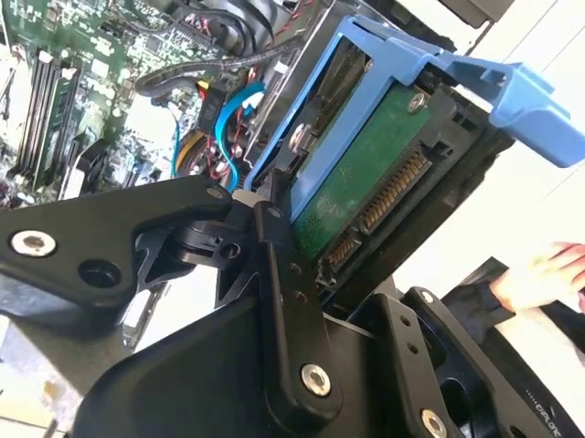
Query: From the spot at pixel <174, 236>, how far is the spot at pixel <534, 212>?
(1) 216 millimeters
(2) 2288 millimeters
(3) 1042 millimeters
(4) 474 millimeters
Result: 4
Query: Please compute the straight-line distance between the spot at pixel <309, 179> and the spot at pixel <462, 393>.
(1) 161 millimeters
(2) 81 millimeters
Result: 2
Query: Quick one: the spot at pixel <174, 236> nearer the lens than the spot at pixel <534, 212>?
(1) No
(2) Yes
Result: 2
Query: Judging from the image, how far is the spot at pixel <326, 348> from the spot at pixel <23, 178>?
(1) 252 millimeters
(2) 435 millimeters
Result: 2
Query: Looking at this photo, is the spot at pixel <23, 178> or the spot at pixel <462, 393> farther from where the picture was taken?
(1) the spot at pixel <462, 393>
(2) the spot at pixel <23, 178>
Result: 2
Query: The spot at pixel <452, 133> vs the spot at pixel <309, 179>, which is nearer the lens?
(1) the spot at pixel <452, 133>
(2) the spot at pixel <309, 179>
Result: 1
Query: Tell me the distance from the viewpoint to the spot at pixel <326, 348>.
(1) 73 millimeters
(2) 51 millimeters
Result: 1
